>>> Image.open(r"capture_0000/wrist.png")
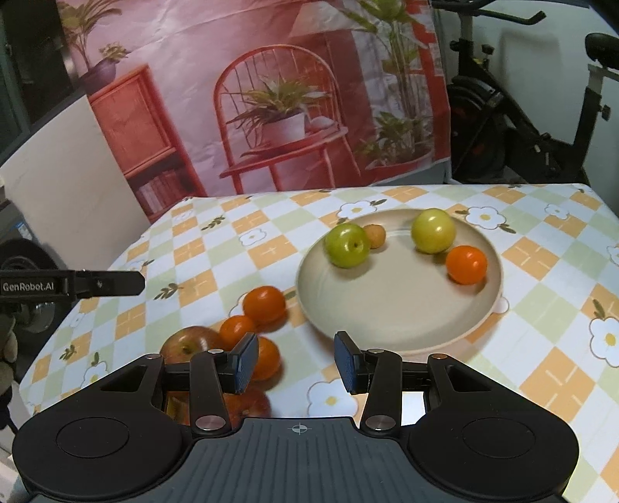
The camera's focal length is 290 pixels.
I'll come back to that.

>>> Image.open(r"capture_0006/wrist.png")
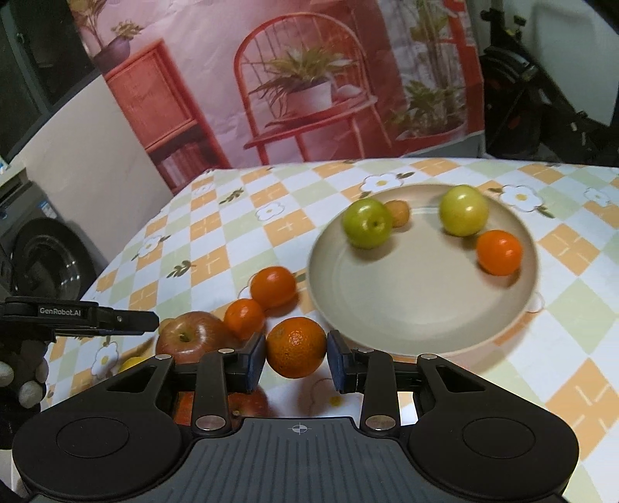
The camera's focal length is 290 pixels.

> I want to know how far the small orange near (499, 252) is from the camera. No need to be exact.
roughly 177 mm
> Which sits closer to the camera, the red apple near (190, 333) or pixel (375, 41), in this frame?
the red apple near (190, 333)
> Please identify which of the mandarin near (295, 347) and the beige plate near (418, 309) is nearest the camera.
the mandarin
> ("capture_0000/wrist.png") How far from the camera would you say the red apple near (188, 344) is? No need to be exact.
roughly 212 mm
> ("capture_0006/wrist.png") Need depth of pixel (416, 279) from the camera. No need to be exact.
roughly 224 mm
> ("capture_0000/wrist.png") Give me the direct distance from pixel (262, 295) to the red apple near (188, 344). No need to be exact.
roughly 87 mm
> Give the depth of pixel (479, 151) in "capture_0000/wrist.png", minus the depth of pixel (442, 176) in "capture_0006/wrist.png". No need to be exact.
687 mm
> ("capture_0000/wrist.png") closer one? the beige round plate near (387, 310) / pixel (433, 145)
the beige round plate near (387, 310)
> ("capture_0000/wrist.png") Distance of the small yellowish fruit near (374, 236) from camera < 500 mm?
yes
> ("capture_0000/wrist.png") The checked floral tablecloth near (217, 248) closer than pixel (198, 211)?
yes
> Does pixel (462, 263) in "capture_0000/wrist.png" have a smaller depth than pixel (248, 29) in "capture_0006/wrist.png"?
yes
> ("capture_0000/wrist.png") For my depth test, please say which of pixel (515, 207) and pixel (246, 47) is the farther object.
pixel (246, 47)
